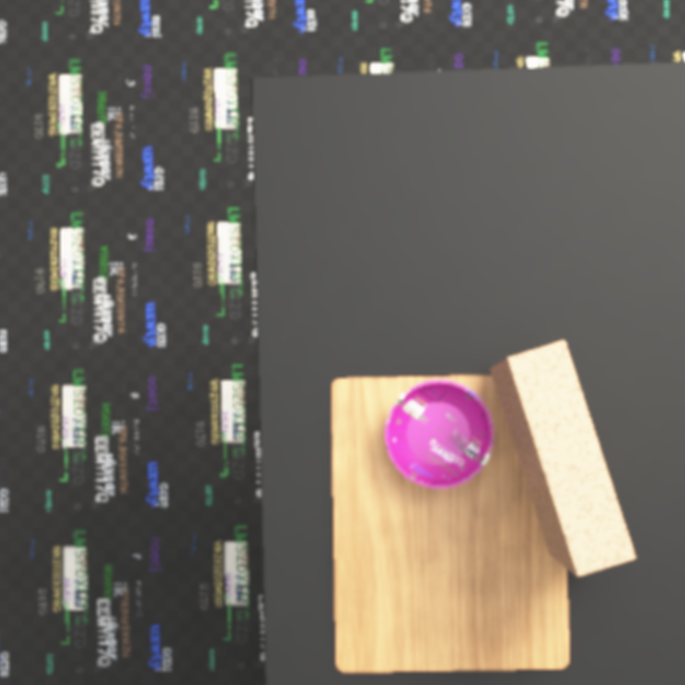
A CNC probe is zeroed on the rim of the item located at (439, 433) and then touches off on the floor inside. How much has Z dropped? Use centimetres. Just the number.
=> 2.3
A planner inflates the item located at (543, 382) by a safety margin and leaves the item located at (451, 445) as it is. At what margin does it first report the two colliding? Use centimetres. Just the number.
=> 1.7
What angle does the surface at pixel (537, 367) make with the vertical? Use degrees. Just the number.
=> 90
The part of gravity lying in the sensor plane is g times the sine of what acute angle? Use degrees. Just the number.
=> 6
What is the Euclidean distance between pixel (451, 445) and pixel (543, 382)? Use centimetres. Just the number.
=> 17.2
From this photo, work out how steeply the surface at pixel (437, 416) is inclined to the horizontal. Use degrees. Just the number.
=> 0
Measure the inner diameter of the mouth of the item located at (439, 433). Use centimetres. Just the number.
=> 10.2
